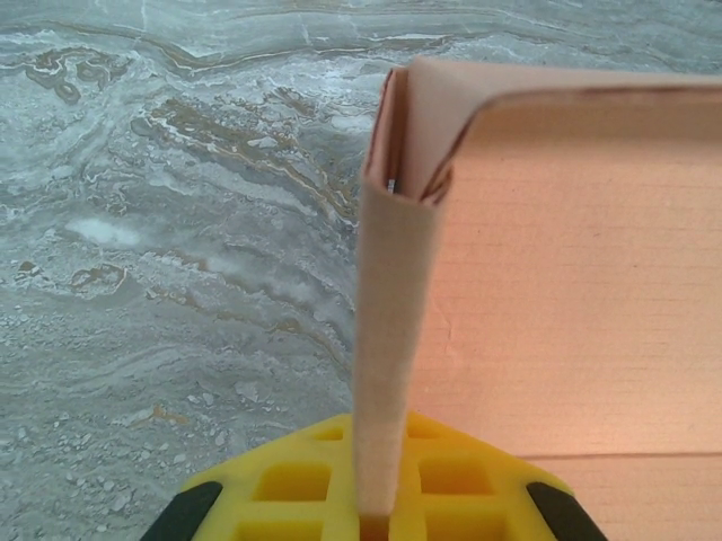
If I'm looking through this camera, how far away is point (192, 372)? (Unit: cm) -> Approximately 18.4 cm.
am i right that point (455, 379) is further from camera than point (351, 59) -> Nope
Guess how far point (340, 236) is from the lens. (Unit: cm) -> Roughly 23.3 cm.
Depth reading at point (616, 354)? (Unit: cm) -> The camera is 10.1 cm from point (616, 354).
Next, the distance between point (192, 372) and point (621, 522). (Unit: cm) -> approx 15.8 cm
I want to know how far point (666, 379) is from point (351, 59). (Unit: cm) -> ~28.3 cm
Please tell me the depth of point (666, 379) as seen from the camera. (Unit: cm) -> The depth is 10.6 cm.
